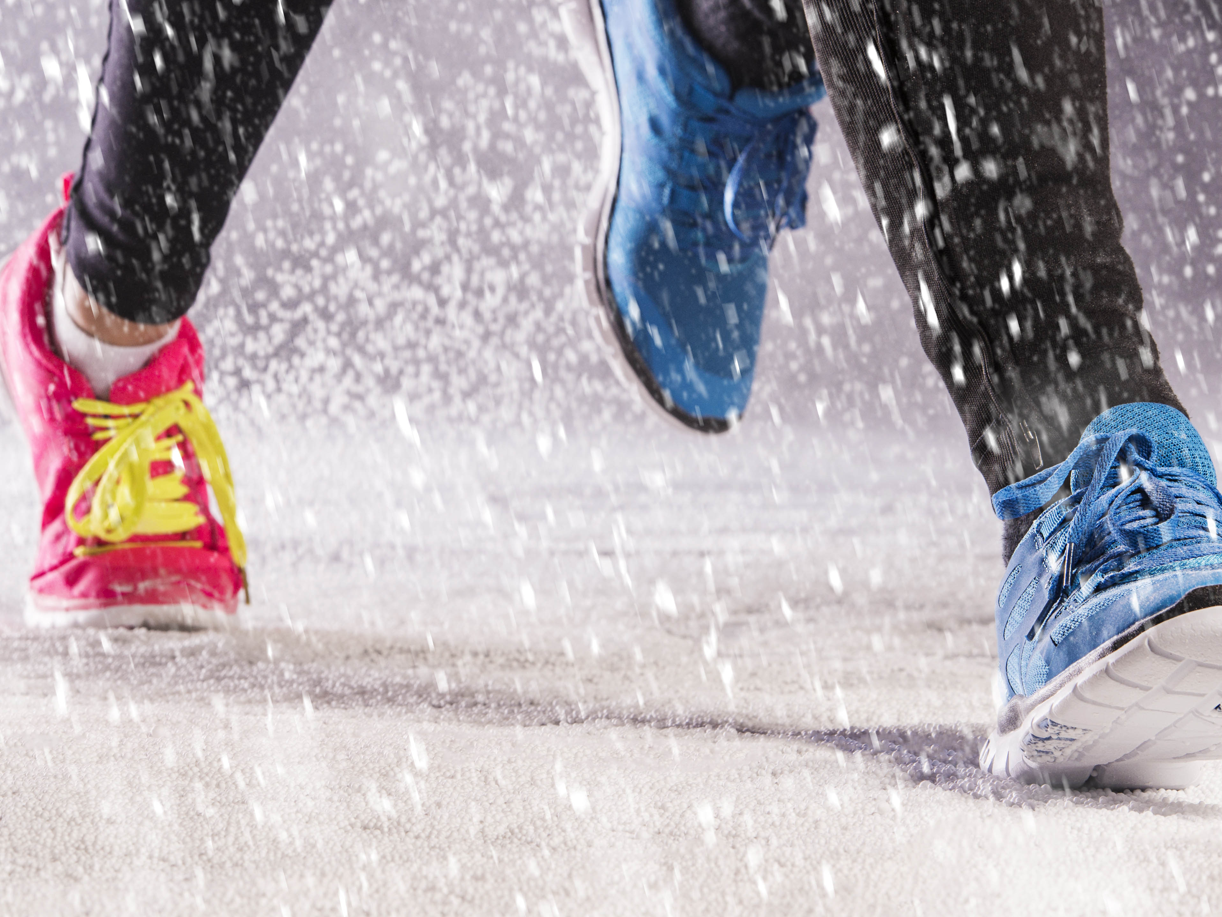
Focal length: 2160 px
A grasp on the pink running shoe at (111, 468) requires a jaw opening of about 8 cm.
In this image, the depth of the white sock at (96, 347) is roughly 93 cm.
